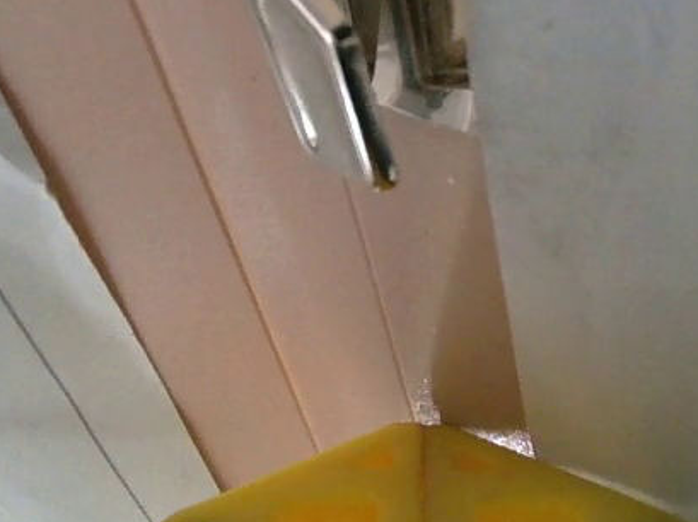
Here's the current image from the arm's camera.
Looking at this photo, is point (207, 429) farther from the camera than point (473, 326)? (Y/N) -> Y
is the metal clip at (335, 28) nearer to camera compared to point (123, 24)
(Y/N) -> Y
Depth estimate for point (197, 251), please. Report lengths in millimeters. -> 97 millimeters.
From the camera's point of view, how much farther is point (410, 278) than point (480, 101), in millimeters? -> By about 28 millimeters.
What depth does the camera see point (604, 321) at, in millimeters? -> It's roughly 57 millimeters from the lens.
